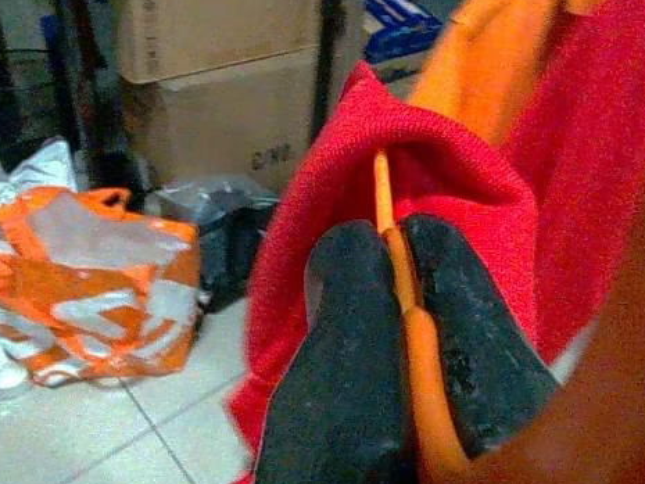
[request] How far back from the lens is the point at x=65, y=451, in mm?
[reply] Around 885 mm
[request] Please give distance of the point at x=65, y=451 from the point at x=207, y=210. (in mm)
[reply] Around 474 mm
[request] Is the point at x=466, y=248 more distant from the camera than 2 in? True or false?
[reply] True
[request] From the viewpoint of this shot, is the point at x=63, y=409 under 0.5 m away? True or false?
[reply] False
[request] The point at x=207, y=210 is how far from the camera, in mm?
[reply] Around 1115 mm
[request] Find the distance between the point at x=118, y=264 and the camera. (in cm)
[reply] Around 86.1 cm
